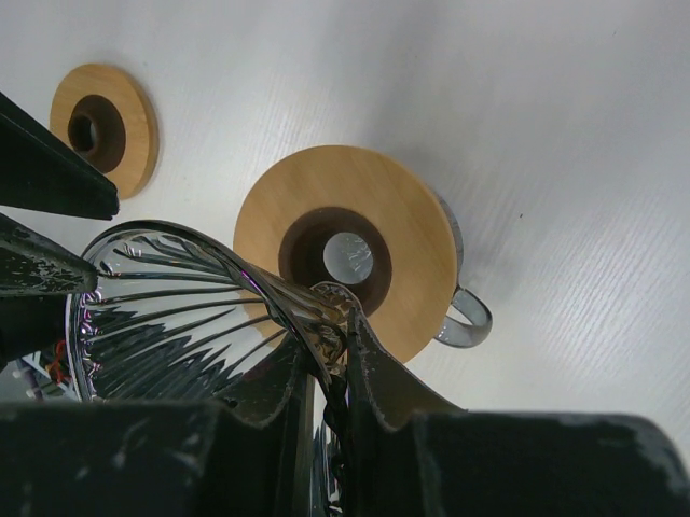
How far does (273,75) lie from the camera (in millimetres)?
317

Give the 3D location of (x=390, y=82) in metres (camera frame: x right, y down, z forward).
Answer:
(0.031, -0.123, 0.287)

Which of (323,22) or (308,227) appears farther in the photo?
(323,22)

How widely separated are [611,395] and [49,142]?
12.97 inches

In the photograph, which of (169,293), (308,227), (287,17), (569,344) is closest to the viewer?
(169,293)

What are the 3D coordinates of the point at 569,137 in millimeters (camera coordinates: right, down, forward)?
(137, -76, 256)

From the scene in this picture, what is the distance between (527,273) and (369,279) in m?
0.126

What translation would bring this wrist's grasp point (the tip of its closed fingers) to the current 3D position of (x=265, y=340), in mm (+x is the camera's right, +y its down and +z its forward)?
(-28, 12, 21)

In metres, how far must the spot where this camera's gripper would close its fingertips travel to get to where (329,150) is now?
0.092

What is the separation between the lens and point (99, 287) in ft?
0.433

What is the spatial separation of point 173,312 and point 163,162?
26.3cm

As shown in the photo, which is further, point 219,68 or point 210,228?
point 210,228

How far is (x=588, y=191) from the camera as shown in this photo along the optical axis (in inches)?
10.17

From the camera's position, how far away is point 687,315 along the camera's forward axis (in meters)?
0.253

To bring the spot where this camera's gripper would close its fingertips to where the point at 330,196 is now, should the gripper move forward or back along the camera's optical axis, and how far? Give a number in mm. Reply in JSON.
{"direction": "forward", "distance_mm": 58}

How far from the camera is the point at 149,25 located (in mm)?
346

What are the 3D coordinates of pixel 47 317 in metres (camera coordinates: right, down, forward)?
(-0.308, 0.057, 0.433)

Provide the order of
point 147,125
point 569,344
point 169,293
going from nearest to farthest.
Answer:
point 169,293
point 569,344
point 147,125

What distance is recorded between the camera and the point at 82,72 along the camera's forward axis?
1.213ft

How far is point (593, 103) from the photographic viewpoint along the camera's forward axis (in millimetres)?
248

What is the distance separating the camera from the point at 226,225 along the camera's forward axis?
36.0 centimetres

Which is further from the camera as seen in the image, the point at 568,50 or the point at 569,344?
the point at 569,344

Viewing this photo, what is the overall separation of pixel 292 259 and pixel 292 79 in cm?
16.1

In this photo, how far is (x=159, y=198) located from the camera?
38.0 cm

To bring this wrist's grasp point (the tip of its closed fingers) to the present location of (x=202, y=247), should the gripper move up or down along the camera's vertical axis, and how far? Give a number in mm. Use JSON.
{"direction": "up", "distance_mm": 24}

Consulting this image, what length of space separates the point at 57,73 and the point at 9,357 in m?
0.277

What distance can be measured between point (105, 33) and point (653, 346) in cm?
48.6
